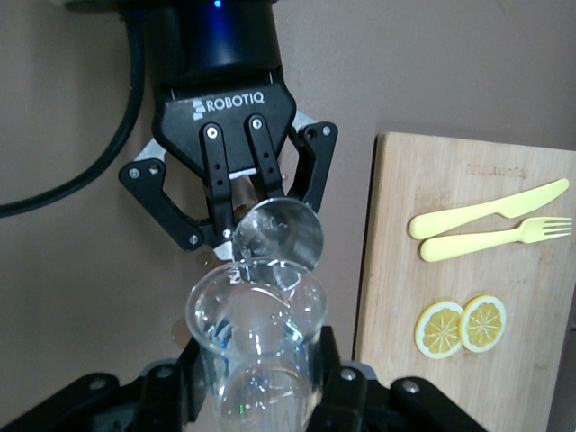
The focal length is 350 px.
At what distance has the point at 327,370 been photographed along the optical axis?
0.399ft

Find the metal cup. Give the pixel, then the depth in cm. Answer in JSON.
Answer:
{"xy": [281, 236], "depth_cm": 18.5}

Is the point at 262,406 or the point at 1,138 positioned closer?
the point at 262,406

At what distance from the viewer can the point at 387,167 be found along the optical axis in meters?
0.30

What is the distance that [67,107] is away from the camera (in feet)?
0.85

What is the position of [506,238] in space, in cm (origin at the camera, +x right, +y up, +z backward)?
(20.3, -1.9, -32.6)

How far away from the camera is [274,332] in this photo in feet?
0.45

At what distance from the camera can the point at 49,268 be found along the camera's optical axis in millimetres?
273

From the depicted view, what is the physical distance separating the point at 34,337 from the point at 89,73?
21.4cm

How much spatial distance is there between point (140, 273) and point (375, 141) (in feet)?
0.76

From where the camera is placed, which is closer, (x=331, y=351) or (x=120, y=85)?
(x=331, y=351)

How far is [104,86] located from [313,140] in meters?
0.18

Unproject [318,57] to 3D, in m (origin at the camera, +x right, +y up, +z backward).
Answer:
(0.023, 0.134, -0.290)

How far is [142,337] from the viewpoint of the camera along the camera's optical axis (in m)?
0.30

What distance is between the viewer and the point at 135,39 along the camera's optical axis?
0.18 m

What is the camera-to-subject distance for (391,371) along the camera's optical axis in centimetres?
33.4

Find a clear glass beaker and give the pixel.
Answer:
[256,328]

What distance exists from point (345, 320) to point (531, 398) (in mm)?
239

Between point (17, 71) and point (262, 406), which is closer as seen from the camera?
point (262, 406)
